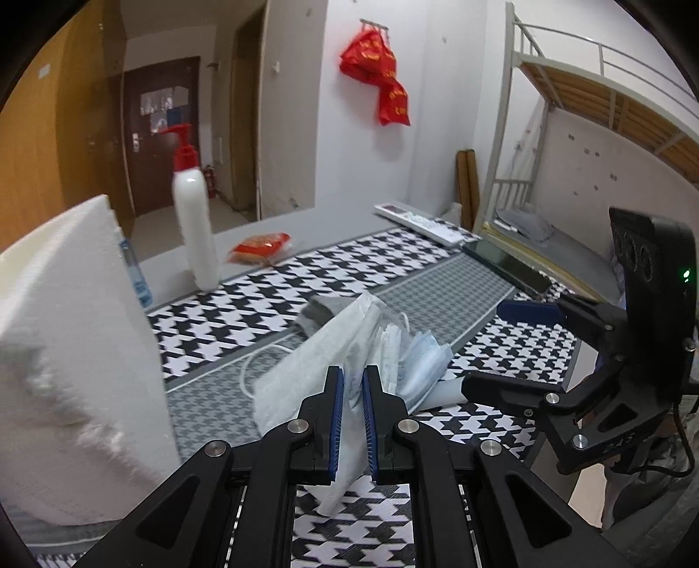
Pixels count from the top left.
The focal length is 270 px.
Question: Is it the spot at pixel (558, 264) or the spot at pixel (262, 155) that's closer to the camera?
(a) the spot at pixel (558, 264)
(b) the spot at pixel (262, 155)
Answer: (a)

Question: Does the spot at pixel (506, 367) lie beyond 40 cm of the camera?
(a) No
(b) Yes
Answer: (a)

Question: distance from camera to the spot at pixel (228, 244)?
(a) 126 cm
(b) 39 cm
(c) 22 cm
(d) 71 cm
Answer: (b)

Question: Judging by depth only, is the spot at pixel (388, 423) nearer to the viewer than the spot at pixel (312, 368)?
(a) Yes
(b) No
Answer: (a)

Question: Distance of the spot at pixel (228, 244) relative to the spot at pixel (132, 277)?
(a) 35 cm
(b) 18 cm
Answer: (b)

Question: At what distance from the camera does the spot at pixel (132, 277) appear?
(a) 24 cm
(b) 38 cm
Answer: (a)

Question: How far is the spot at pixel (262, 155) to the spot at pixel (312, 368)?
(a) 202 cm
(b) 1341 cm
(c) 713 cm
(d) 379 cm
Answer: (a)

